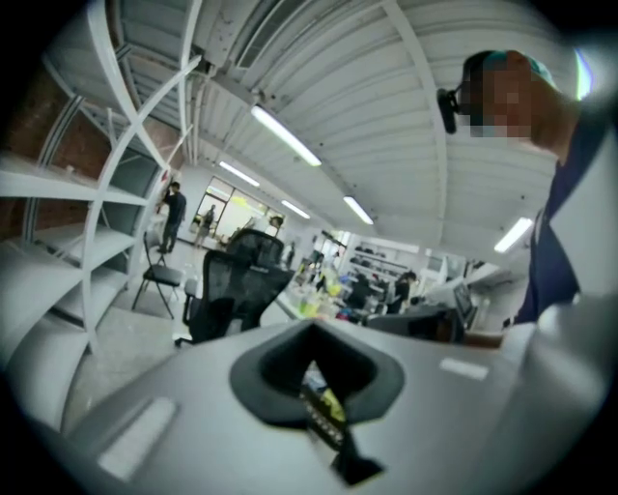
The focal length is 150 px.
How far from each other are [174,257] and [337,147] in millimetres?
4299

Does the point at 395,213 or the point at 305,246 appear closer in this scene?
the point at 395,213

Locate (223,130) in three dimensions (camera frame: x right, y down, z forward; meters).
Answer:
(-1.786, -2.436, 2.252)

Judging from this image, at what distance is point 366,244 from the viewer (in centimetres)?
400.6

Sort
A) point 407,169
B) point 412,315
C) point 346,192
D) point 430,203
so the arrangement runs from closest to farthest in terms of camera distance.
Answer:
1. point 412,315
2. point 407,169
3. point 430,203
4. point 346,192

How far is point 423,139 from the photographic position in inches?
47.64

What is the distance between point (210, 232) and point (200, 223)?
0.490 meters

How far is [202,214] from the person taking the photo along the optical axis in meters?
4.226

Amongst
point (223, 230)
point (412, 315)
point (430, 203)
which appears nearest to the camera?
point (412, 315)

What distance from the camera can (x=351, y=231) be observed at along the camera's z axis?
161.57 inches

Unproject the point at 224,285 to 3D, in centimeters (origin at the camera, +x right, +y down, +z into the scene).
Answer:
(-45.4, 20.3, 69.6)

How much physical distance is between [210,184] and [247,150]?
236.7 centimetres

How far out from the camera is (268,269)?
2.392ft

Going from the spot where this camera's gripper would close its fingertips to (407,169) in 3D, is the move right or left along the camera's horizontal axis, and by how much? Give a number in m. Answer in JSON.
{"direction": "right", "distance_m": 1.466}

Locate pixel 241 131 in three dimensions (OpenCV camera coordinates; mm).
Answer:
(-1321, -2250, 2230)

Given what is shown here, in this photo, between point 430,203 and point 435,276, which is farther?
point 435,276

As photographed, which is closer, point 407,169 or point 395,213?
point 407,169

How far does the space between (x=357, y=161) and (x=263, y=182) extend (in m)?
2.853

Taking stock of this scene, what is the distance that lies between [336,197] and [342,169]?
114.9 cm

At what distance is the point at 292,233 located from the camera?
4.152m

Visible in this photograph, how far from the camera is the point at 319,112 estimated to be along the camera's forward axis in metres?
1.465

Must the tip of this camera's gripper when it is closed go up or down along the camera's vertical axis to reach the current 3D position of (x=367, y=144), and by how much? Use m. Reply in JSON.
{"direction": "up", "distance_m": 1.503}

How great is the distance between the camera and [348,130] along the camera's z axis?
1.594m

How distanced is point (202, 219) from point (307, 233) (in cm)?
343.5

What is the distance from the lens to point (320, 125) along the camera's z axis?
1.674m

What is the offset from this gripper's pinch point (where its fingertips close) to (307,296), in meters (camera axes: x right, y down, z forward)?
(-0.023, 0.265, 0.809)

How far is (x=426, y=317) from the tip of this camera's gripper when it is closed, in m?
0.162
